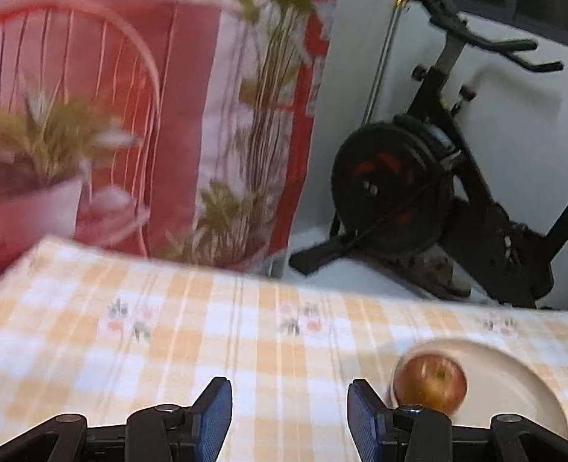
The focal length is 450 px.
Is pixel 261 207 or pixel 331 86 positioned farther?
pixel 331 86

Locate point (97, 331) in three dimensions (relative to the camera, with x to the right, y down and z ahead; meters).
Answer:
(-0.187, 0.097, 0.417)

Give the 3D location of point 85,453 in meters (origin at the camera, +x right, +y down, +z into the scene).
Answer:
(-0.044, 0.047, 0.083)

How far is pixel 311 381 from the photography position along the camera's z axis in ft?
1.345

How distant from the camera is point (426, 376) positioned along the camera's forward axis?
1.166ft

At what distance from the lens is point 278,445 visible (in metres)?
0.336

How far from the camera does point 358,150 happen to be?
1.547 metres

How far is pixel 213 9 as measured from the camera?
684 mm

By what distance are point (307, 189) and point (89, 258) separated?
1.223 meters

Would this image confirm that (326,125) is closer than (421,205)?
No

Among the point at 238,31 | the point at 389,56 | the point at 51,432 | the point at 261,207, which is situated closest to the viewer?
the point at 51,432

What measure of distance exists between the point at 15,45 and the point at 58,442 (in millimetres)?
521

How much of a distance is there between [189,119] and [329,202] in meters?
1.121

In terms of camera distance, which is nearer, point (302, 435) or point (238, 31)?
point (302, 435)

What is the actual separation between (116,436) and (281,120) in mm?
939

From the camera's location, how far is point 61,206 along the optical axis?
0.589m

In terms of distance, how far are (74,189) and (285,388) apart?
0.419 meters

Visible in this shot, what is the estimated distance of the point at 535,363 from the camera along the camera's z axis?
0.486 meters

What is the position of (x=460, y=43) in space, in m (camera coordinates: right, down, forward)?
(0.530, -0.584, 1.223)

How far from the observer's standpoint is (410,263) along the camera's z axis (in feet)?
5.348

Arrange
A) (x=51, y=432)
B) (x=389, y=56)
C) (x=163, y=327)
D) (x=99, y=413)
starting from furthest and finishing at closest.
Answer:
(x=389, y=56), (x=163, y=327), (x=99, y=413), (x=51, y=432)

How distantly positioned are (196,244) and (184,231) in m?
0.055

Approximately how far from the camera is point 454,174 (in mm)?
1336
